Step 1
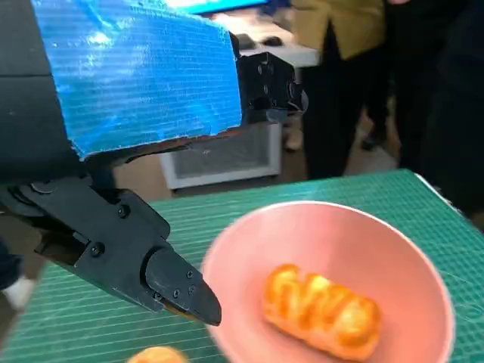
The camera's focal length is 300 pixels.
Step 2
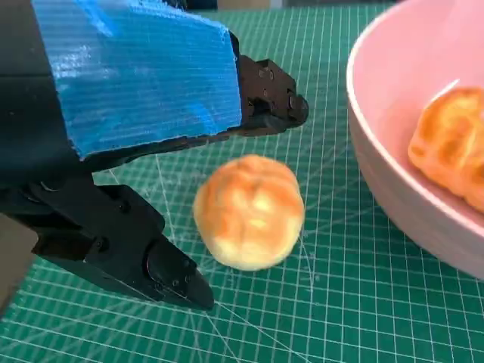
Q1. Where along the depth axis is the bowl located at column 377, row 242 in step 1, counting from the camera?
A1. 0.297 m.

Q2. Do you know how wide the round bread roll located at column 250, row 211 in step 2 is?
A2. 0.070 m.

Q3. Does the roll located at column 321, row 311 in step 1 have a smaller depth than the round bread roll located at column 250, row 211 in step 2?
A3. No.

